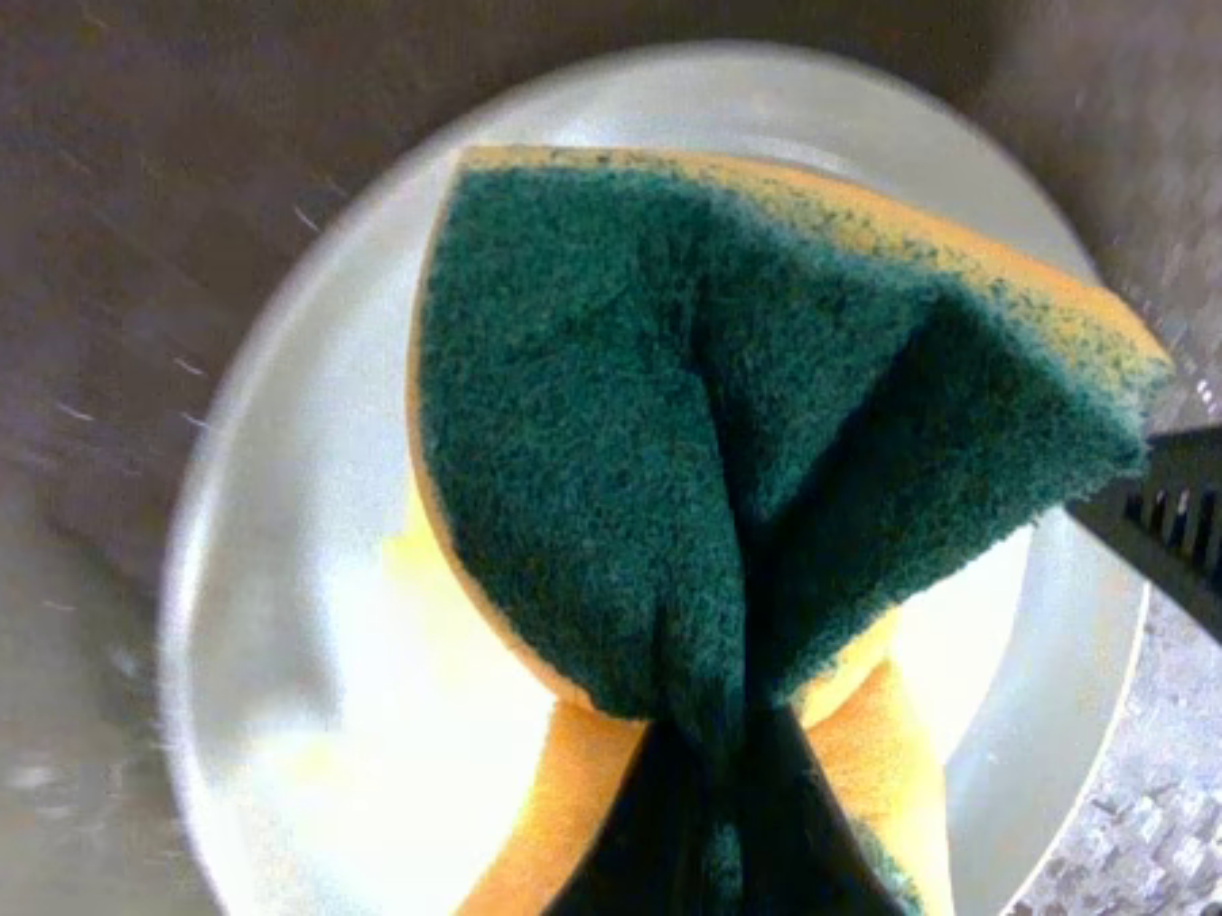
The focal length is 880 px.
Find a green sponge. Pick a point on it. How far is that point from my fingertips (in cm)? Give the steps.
Where the fingertips would meet: at (722, 742), depth ~ 9.5 cm
Green sponge: at (762, 388), depth ~ 8.7 cm
Forward = object depth - fingertip depth = 8.7 - 9.5 = -0.8 cm
Right of the fingertips ~ 0.4 cm
Down from the fingertips ~ -3.8 cm
Distance = sqrt(forward**2 + right**2 + down**2) = sqrt((-0.8)**2 + 0.4**2 + (-3.8)**2) = 3.9 cm
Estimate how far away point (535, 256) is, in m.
0.086
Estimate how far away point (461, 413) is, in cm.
8.6
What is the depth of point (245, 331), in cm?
13.5
